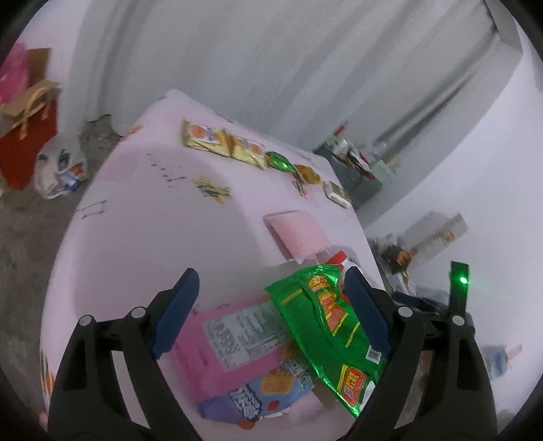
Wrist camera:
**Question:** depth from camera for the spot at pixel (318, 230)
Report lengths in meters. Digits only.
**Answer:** 0.42

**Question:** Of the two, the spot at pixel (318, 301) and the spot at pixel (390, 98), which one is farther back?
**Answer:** spot at pixel (390, 98)

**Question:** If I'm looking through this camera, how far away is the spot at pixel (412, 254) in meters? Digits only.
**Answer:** 1.48

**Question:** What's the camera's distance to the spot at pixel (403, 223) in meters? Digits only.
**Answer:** 1.63

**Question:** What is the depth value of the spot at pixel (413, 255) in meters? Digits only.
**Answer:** 1.46

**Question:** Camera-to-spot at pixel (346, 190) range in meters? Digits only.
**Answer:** 1.30

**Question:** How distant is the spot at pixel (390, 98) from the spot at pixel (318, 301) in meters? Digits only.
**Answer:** 1.47

